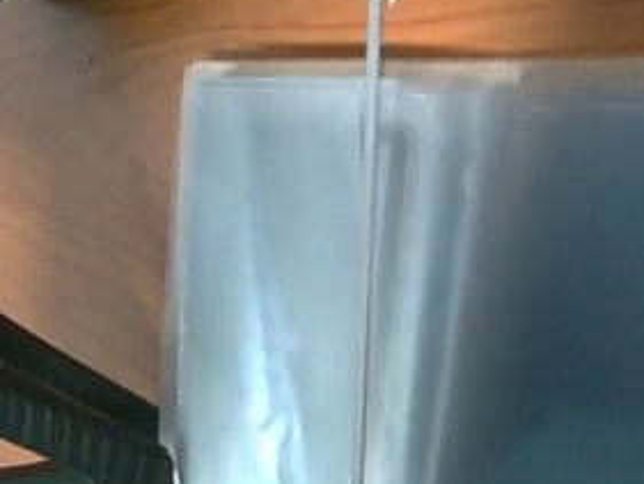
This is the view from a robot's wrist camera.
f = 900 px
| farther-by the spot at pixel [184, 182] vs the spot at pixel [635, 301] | 3 inches. |
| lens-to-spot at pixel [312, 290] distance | 6 inches. |
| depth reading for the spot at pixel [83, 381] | 8 inches. |
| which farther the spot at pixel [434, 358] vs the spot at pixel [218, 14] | The spot at pixel [218, 14]. |
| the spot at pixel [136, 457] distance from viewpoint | 6 inches. |
